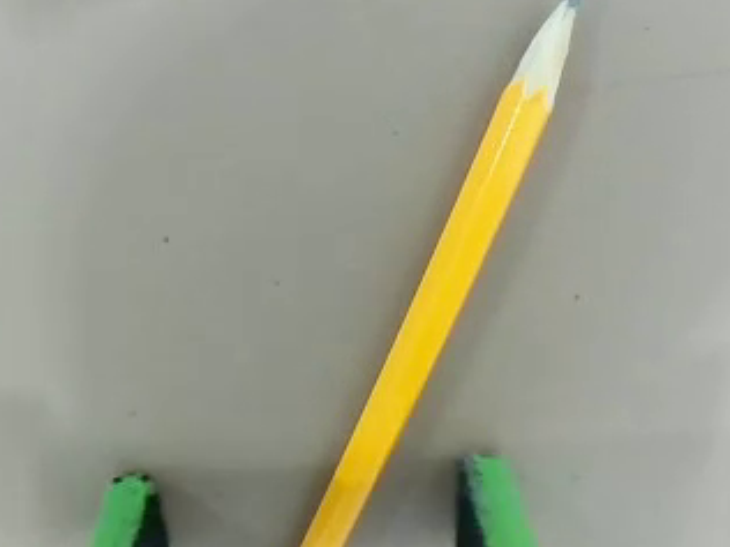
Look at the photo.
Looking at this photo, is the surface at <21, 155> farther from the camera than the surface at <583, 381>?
no

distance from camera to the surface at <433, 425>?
Approximately 14.3 centimetres.

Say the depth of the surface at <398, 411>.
The surface at <398, 411> sits about 13.3 centimetres away.

